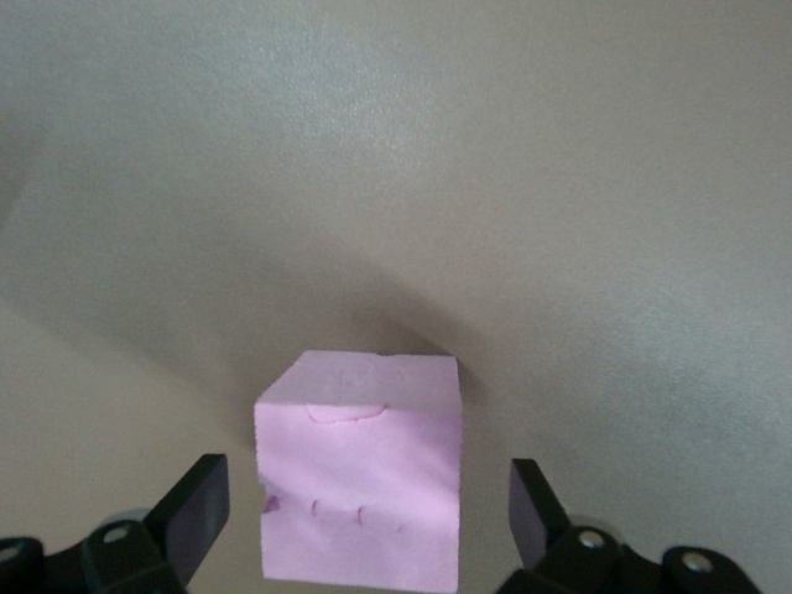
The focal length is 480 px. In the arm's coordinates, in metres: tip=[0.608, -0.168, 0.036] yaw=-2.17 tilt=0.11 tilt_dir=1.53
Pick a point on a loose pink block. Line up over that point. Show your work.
Loose pink block: pixel (361, 483)
Where the gripper would land: (369, 483)
Error right in the picture: about 0.001 m
Error up in the picture: about 0.011 m
Picture right, in the arm's axes = (cos(yaw), sin(yaw)) = (cos(-2.17), sin(-2.17)) = (-0.564, -0.826)
Picture up, in the arm's axes = (-sin(yaw), cos(yaw)) = (0.826, -0.564)
Move = error right * picture right + error up * picture up = 0.001 * (-0.564, -0.826) + 0.011 * (0.826, -0.564) = (0.009, -0.007) m
Goal = tip + move = (0.608, -0.168) + (0.009, -0.007) = (0.617, -0.175) m
Distance to move = sqrt(0.009^2 + (-0.007)^2) = 0.011 m
Lined up to begin with (within 0.02 m)? 0.011 < 0.02, so yes
